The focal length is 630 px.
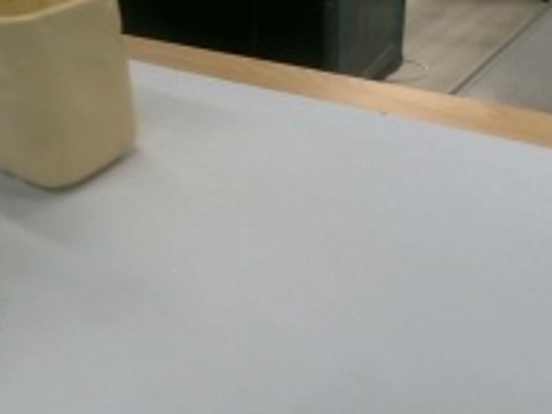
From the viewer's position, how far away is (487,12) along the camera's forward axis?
302.8cm

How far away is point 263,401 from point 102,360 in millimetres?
74

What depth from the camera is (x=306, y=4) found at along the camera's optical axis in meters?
1.58

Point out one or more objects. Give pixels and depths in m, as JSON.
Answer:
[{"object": "cup", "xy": [38, 76], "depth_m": 0.342}]

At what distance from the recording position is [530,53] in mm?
2545

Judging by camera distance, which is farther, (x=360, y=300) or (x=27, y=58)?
(x=27, y=58)

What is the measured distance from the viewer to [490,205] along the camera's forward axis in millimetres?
361

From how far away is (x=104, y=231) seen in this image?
13.83 inches

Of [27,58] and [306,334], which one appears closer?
[306,334]

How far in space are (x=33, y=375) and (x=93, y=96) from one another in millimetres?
177

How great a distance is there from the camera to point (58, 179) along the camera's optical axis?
0.38m

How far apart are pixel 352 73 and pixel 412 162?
154.0cm

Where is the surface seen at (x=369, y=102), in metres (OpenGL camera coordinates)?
(0.079, 0.089, -0.533)

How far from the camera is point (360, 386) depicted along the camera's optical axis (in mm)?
254

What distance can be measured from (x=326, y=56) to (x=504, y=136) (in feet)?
4.12

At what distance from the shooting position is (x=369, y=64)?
6.632ft

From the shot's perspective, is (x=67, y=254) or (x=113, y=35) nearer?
(x=67, y=254)

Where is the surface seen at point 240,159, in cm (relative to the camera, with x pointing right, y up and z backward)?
(-2.4, 3.2, -41.7)
